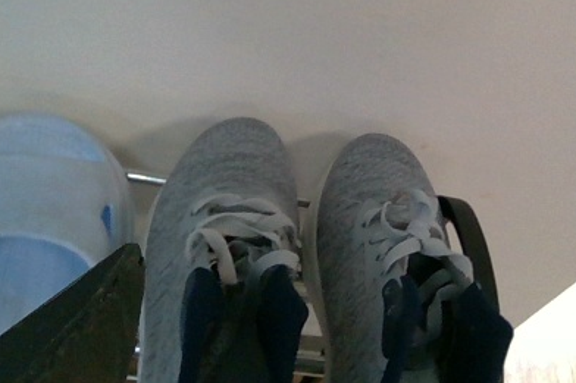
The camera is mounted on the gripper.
The up/down move of the end effector in its own frame that lines it up with the sneaker at column 224, row 317 is 12cm down.
For the fingertips to be even with the sneaker at column 224, row 317, the arm must advance 10cm.
Taken left-right from the claw, the sneaker at column 224, row 317 is located 6cm to the left.
